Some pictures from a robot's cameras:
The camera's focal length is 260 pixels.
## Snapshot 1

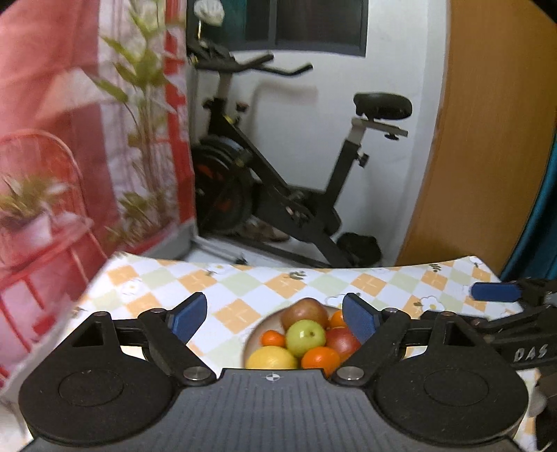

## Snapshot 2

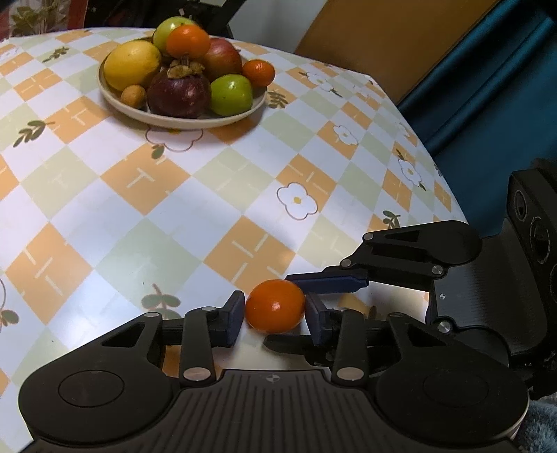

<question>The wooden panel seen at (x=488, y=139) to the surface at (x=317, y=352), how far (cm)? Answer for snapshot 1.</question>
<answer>55.1 cm</answer>
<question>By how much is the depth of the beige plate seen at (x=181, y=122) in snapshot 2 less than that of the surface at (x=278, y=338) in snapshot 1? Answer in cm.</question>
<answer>11.8 cm</answer>
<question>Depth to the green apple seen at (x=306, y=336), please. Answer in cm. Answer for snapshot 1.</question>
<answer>27.4 cm</answer>
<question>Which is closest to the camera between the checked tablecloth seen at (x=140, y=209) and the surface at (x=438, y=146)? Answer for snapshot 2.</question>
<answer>the checked tablecloth seen at (x=140, y=209)</answer>
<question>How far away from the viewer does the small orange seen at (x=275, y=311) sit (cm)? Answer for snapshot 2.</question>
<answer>15.0 cm</answer>
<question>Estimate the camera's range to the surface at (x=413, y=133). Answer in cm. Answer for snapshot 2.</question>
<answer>48.2 cm</answer>
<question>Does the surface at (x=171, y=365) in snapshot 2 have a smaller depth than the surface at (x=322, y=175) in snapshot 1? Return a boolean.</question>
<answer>true</answer>
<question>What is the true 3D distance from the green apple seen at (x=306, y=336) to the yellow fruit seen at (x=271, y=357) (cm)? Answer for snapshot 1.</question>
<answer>4.5 cm</answer>
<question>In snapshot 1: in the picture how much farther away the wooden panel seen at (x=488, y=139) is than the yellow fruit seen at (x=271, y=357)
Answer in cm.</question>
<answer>12.0 cm</answer>
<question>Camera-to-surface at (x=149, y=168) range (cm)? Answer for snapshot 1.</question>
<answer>84.6 cm</answer>
